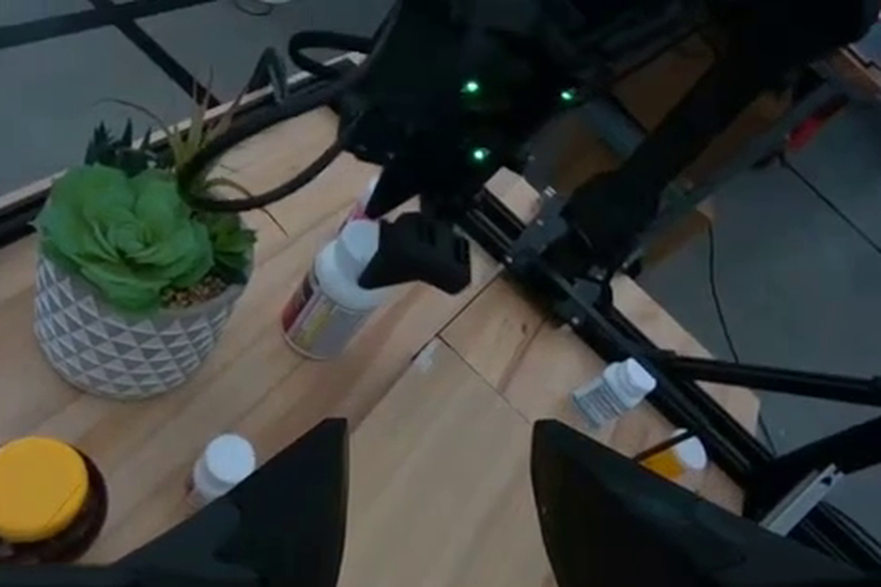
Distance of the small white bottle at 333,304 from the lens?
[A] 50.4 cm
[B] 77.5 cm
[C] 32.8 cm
[A]
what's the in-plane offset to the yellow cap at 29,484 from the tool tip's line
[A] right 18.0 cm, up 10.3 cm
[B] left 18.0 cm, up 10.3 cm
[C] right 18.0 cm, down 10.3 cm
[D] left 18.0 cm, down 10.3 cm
[D]
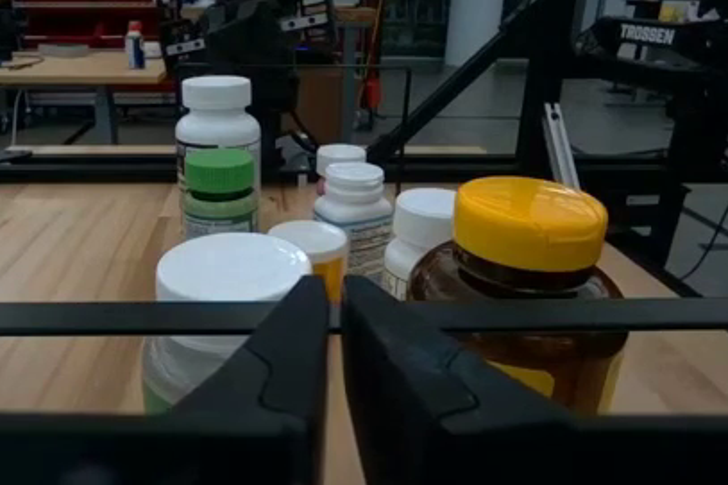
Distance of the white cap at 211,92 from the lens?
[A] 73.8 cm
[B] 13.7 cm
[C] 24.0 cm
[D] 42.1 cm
[D]
